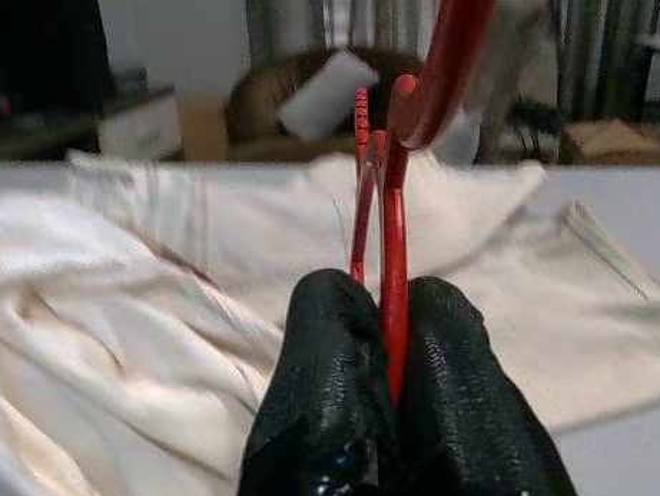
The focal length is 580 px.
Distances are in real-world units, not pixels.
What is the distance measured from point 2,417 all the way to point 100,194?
25.2 cm

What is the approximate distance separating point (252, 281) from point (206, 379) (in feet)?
0.419

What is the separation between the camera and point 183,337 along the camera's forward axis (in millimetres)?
307

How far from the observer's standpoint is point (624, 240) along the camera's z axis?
0.524m

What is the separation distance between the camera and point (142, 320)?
0.313m

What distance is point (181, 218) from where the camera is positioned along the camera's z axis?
44.6 cm

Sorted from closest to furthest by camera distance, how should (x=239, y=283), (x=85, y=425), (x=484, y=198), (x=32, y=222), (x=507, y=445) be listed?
(x=507, y=445) → (x=85, y=425) → (x=32, y=222) → (x=239, y=283) → (x=484, y=198)

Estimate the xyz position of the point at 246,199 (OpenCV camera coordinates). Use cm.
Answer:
(-6.7, -3.8, 46.4)

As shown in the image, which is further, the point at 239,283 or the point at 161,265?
the point at 239,283

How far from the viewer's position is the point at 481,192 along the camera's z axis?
0.579 metres

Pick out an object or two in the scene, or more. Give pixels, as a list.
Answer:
- red wire [390,285]

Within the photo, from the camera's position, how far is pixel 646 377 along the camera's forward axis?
1.122 ft

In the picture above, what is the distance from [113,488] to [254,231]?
0.703 ft

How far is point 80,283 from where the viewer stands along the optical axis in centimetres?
31.0

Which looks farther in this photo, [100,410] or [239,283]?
[239,283]

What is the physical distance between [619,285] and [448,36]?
0.427 metres

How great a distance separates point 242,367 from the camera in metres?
0.297

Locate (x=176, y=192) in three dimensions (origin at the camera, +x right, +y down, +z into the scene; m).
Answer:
(-0.125, -0.045, 0.472)
